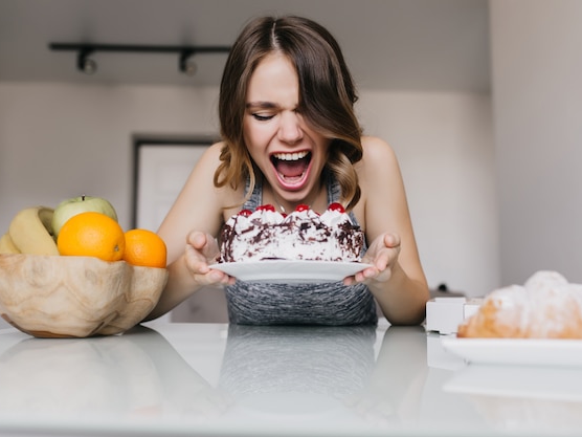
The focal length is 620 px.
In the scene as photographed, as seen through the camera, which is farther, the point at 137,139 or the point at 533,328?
the point at 137,139

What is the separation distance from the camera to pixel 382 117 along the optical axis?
5362 mm

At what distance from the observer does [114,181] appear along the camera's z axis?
17.1 ft

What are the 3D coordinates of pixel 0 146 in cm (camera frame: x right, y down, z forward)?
(-242, -60, 520)

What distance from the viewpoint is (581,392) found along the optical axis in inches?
15.9

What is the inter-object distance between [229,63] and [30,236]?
2.06 ft

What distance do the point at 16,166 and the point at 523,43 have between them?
4.15m

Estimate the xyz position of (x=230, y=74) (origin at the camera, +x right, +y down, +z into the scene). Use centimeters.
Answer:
(-13, -31, 133)

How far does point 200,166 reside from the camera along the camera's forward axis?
1465mm

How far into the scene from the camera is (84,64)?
446 cm

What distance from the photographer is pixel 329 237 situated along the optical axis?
956mm

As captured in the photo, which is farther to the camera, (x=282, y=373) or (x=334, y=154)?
(x=334, y=154)

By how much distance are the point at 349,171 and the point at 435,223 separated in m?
4.09

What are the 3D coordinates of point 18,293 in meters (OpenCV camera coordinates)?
(-0.35, 0.10, 0.80)

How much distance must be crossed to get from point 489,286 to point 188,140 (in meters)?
2.88

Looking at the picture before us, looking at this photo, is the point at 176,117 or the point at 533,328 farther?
the point at 176,117

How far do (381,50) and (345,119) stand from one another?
3.33m

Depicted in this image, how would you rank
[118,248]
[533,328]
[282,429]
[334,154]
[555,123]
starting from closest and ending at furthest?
[282,429]
[533,328]
[118,248]
[334,154]
[555,123]

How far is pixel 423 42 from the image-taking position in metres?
4.26

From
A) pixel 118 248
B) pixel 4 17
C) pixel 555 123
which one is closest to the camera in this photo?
pixel 118 248

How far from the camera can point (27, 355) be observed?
66 centimetres

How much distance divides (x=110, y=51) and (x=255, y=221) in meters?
3.87

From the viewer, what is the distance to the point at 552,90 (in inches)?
91.3
